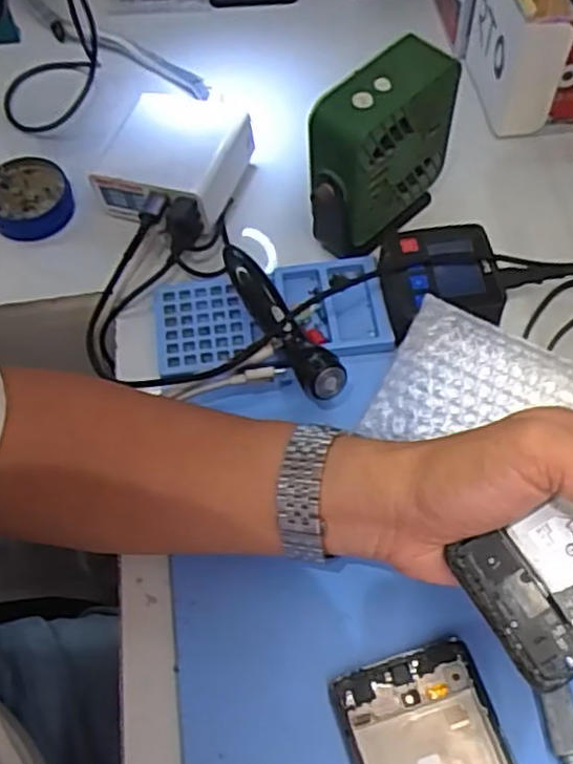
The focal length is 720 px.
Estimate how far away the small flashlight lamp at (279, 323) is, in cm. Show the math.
Opposite edges: (226, 244), (337, 397)
Real size ≈ 11.6 cm
Apparent size = √((337 − 226)² + (397 − 244)²) = 189 px
Distance = focal length × real size / apparent size = 720 × 11.6 / 189 = 44.2 cm
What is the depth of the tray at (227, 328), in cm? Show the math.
Opposite edges: (154, 328), (385, 304)
Real size ≈ 15.0 cm
Apparent size = √((385 − 154)² + (328 − 304)²) = 232 px
Distance = focal length × real size / apparent size = 720 × 15.0 / 232 = 46.6 cm
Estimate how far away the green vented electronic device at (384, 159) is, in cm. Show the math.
Opposite edges: (404, 36), (364, 255)
Real size ≈ 14.4 cm
Apparent size = √((404 − 364)² + (255 − 36)²) = 223 px
Distance = focal length × real size / apparent size = 720 × 14.4 / 223 = 46.5 cm
